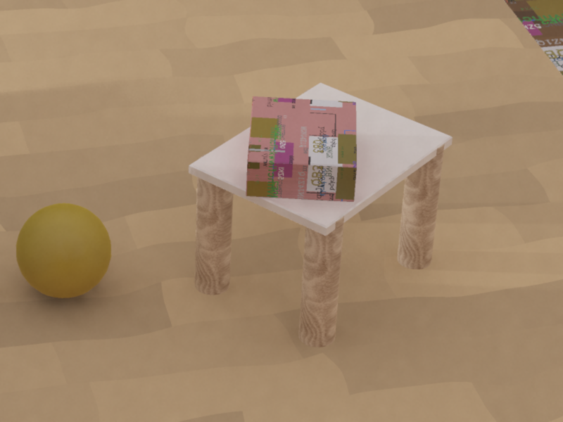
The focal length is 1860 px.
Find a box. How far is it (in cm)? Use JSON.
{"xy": [302, 149], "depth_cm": 123.9}
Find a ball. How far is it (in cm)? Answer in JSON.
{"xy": [63, 250], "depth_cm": 126.8}
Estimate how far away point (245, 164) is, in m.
1.274
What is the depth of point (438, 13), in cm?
170.2
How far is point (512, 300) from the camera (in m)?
1.334
